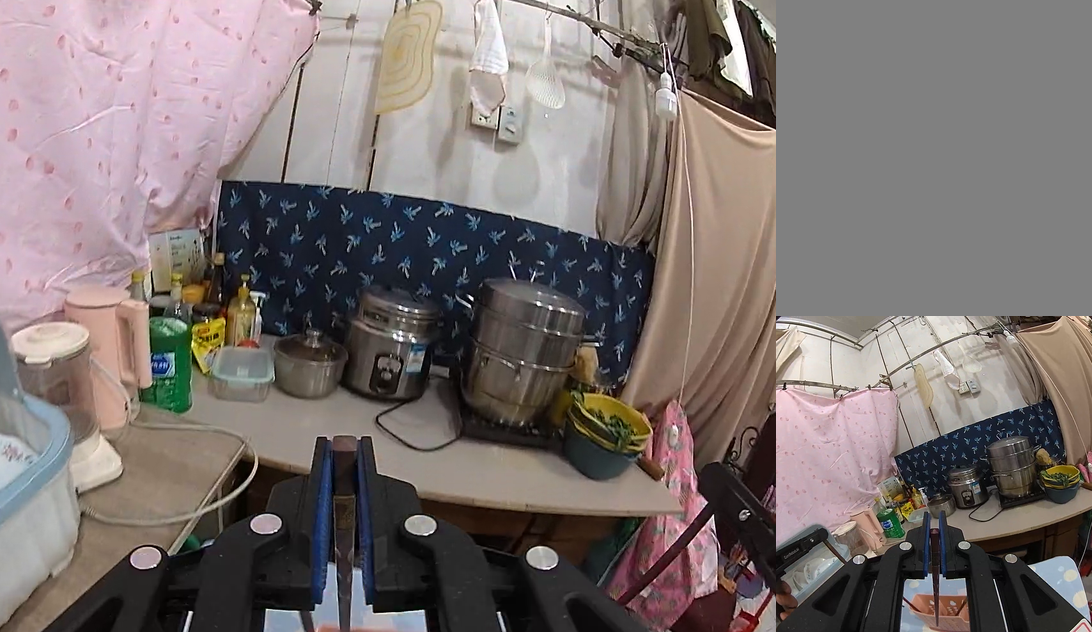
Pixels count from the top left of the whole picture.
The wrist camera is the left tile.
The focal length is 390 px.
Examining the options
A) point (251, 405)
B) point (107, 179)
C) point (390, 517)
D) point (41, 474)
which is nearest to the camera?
point (390, 517)

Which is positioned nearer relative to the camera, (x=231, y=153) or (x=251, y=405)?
(x=251, y=405)

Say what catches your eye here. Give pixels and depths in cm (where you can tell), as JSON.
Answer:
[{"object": "counter", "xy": [338, 418], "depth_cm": 87.6}, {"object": "rice cooker", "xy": [394, 344], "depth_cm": 94.7}, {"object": "blender", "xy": [68, 404], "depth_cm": 41.9}, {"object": "pink kettle", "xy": [112, 352], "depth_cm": 54.6}, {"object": "dark brown chopstick", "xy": [346, 546]}, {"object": "steamer pot", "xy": [524, 352], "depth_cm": 84.7}]

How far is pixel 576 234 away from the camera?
113.1cm

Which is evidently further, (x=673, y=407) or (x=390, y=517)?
(x=673, y=407)

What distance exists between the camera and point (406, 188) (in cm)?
123.0

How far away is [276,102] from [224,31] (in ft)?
1.252

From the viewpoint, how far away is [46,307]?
1.662 feet

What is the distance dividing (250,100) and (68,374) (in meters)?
0.950

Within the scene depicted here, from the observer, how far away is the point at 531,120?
3.812 feet

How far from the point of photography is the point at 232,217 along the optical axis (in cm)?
117.8

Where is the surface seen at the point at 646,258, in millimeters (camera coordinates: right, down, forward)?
(877, -207, 1111)

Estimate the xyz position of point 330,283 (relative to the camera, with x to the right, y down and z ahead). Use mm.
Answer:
(-178, -103, 1224)

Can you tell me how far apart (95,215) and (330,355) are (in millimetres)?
631

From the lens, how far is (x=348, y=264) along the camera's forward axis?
1196 mm

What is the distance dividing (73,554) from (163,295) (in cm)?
78.8

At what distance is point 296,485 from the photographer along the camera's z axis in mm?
92

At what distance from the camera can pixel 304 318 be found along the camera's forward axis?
1.276m
